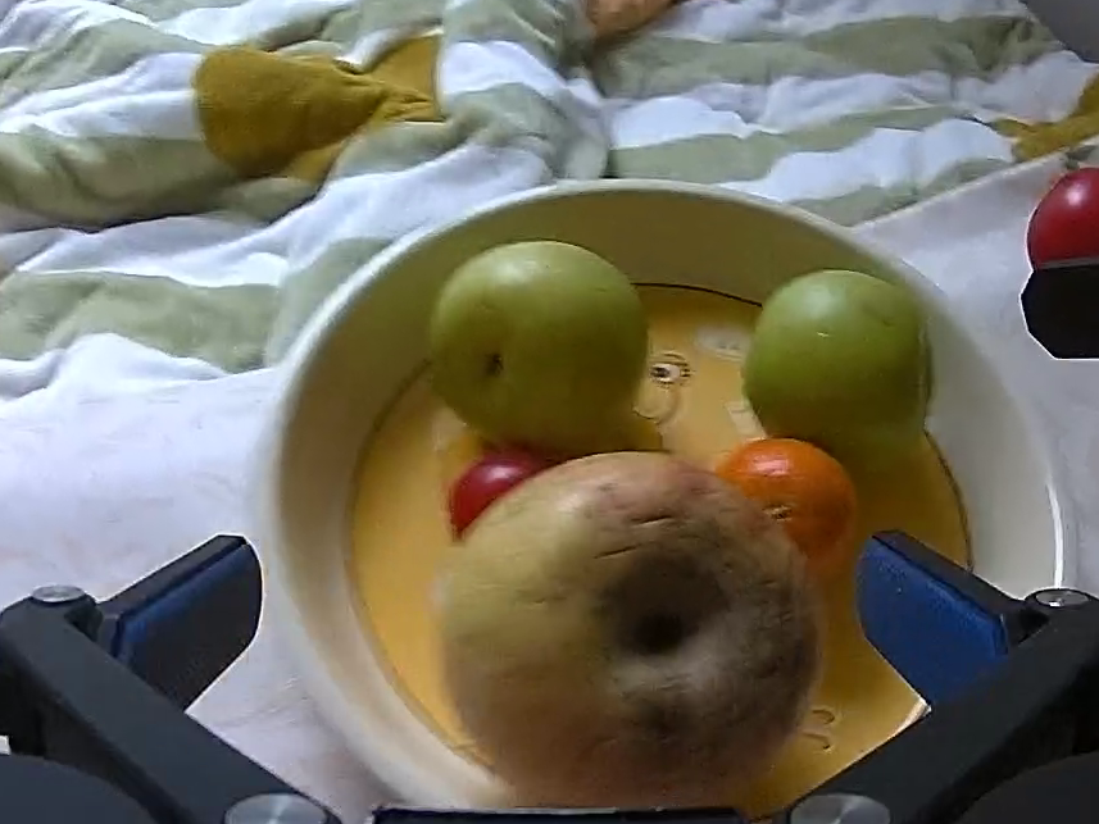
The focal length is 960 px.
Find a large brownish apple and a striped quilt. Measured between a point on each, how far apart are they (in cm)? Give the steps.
Large brownish apple: pixel (631, 620), depth ≈ 15.1 cm
Striped quilt: pixel (60, 135), depth ≈ 56.6 cm
Offset across the image ≈ 38.4 cm
Depth offset = 56.6 − 15.1 = 41.5 cm
Total distance = √(offset across the image² + depth offset²) = √(38.4² + 41.5²) = 56.5 cm
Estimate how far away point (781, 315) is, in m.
0.23
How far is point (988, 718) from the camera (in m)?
0.07
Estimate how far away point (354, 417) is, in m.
0.24
